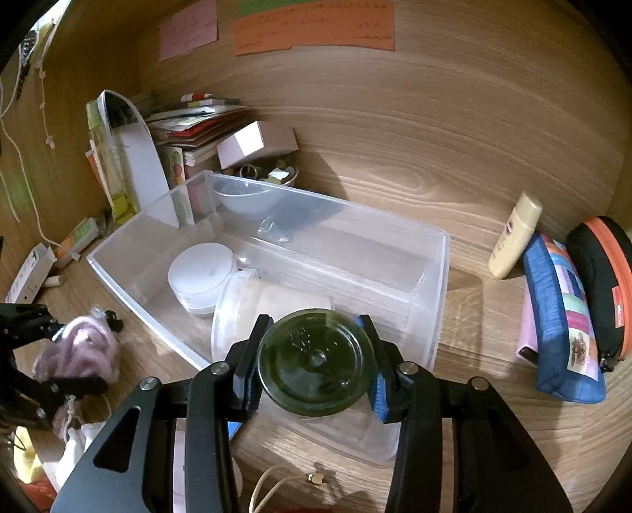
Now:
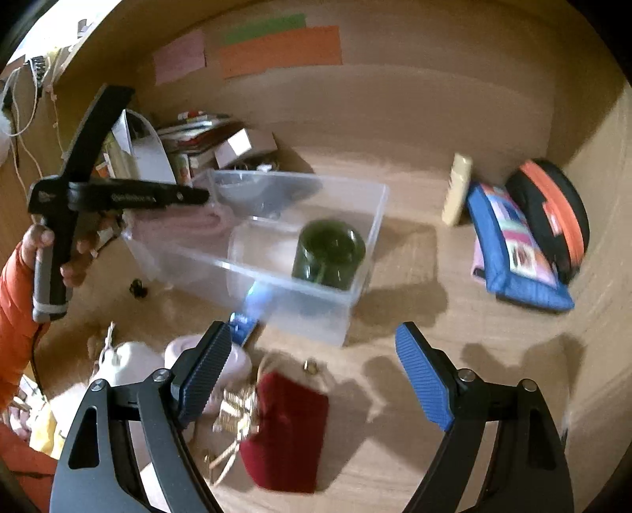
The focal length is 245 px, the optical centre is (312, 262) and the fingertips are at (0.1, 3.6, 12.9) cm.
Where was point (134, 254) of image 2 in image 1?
[106, 281]
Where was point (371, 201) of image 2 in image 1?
[420, 247]
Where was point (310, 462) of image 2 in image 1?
out of view
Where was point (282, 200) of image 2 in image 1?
[298, 218]
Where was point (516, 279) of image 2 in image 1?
[569, 381]
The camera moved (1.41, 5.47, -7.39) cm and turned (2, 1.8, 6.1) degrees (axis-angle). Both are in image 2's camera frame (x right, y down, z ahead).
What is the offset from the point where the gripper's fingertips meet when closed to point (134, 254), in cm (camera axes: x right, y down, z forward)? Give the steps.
Same point in image 1: (106, 281)
Lens distortion: too large to triangulate
Estimated depth ~ 23.1 cm
Right of the camera ~ -20.7 cm
Down from the camera ~ -0.9 cm
From the fingertips = (right, down, depth) - fingertips = (-20.7, -0.9, 23.1) - (0.1, 3.6, 12.9) = (-20.8, -4.5, 10.2) cm
Between the fingers? no
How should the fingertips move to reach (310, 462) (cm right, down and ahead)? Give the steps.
Same point in image 1: out of view, so can't triangulate
Estimated depth ~ 11.5 cm
Right of the camera ~ -0.1 cm
Down from the camera ~ 12.5 cm
From the fingertips = (right, down, depth) - fingertips = (-0.1, 12.5, 11.5) - (0.1, 3.6, 12.9) = (-0.2, 8.9, -1.4) cm
Between the fingers? no
